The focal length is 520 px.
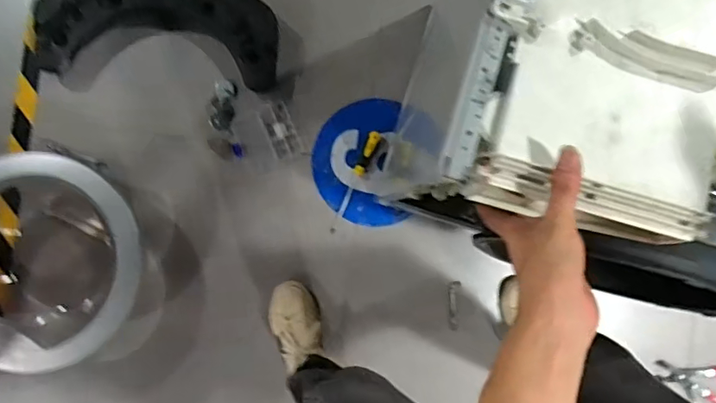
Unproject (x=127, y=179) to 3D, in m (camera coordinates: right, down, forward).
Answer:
(-0.501, -0.049, 1.118)

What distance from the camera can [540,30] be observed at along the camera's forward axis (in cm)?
39.2

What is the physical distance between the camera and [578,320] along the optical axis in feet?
1.200

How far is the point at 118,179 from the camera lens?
1.111 meters

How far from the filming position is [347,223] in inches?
45.57

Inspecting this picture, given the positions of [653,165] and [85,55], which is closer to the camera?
[653,165]

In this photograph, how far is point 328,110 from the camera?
116.4 centimetres

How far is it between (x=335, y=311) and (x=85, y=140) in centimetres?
66.3

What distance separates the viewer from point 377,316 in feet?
3.906

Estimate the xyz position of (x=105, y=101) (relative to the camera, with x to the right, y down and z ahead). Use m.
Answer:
(-0.549, -0.218, 1.114)

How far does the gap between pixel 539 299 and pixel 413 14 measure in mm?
913

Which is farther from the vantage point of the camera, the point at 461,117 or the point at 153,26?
the point at 153,26

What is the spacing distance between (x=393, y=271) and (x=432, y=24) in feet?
1.826

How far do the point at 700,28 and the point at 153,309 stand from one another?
1057mm

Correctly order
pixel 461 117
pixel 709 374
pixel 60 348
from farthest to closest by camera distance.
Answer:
pixel 709 374 → pixel 60 348 → pixel 461 117

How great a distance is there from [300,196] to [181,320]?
0.380 metres

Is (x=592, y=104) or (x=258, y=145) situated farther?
(x=258, y=145)

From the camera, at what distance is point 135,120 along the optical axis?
1124 mm

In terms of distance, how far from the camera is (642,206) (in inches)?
15.10

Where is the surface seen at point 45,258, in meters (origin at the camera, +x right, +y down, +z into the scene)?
(-0.680, 0.124, 1.119)

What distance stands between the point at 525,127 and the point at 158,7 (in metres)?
0.968

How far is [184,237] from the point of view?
1.142 meters

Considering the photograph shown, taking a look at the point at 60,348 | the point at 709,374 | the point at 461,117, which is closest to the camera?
the point at 461,117
